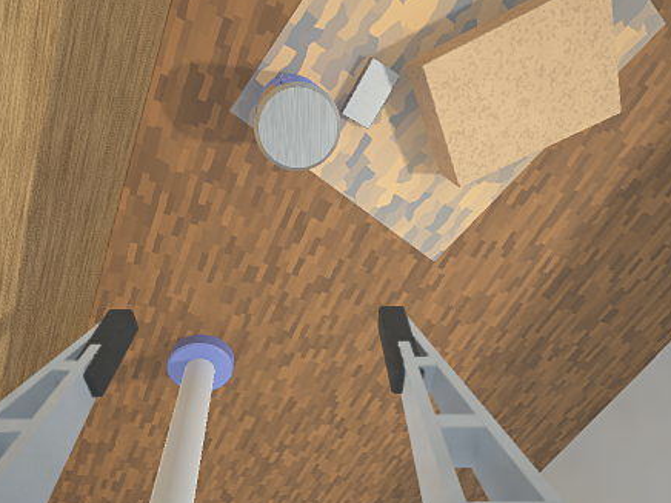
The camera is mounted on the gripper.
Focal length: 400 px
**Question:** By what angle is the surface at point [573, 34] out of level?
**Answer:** ~0°.

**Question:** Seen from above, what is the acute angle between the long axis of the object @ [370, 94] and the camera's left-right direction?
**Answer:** ~59°.

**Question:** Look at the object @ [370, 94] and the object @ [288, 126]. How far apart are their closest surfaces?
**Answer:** ~16 millimeters.

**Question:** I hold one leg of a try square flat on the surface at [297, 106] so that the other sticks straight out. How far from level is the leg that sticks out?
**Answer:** ~90°.

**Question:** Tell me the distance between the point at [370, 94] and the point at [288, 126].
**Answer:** ~132 millimeters.

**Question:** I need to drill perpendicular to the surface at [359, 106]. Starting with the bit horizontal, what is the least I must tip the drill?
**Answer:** ~90°.

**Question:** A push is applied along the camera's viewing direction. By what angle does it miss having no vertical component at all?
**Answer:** ~61°.

